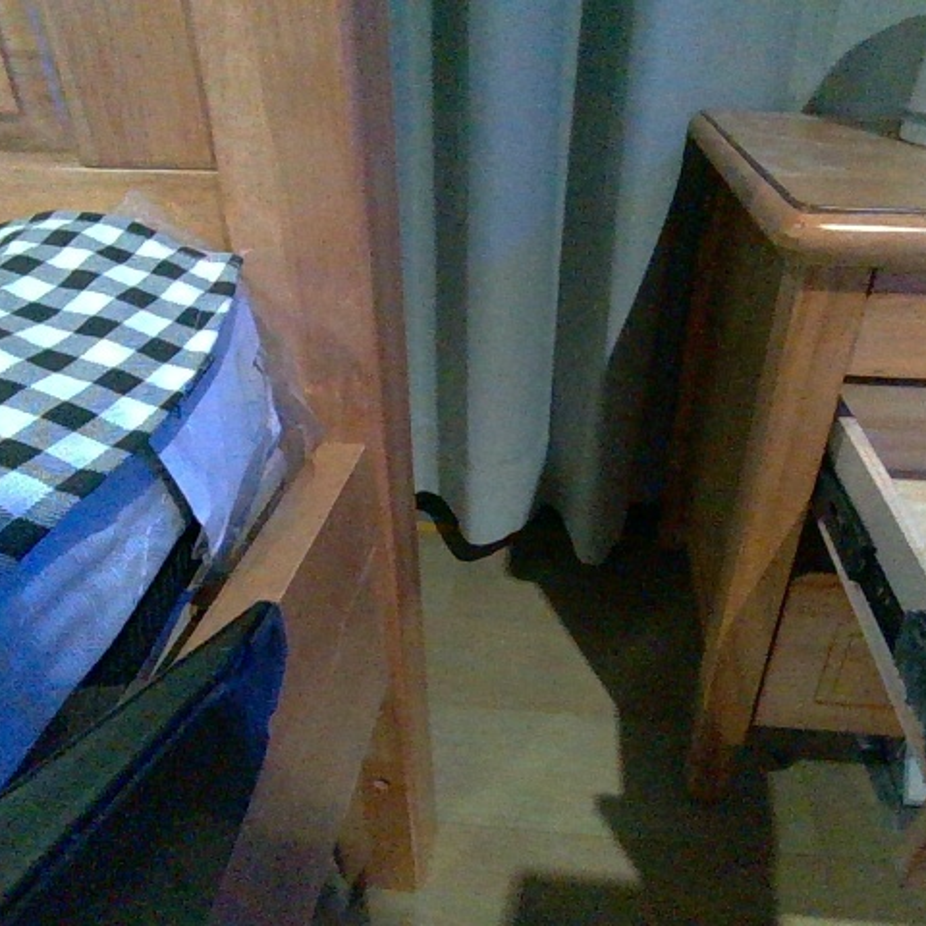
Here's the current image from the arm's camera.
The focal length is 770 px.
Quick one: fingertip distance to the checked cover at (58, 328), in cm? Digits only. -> 24.0
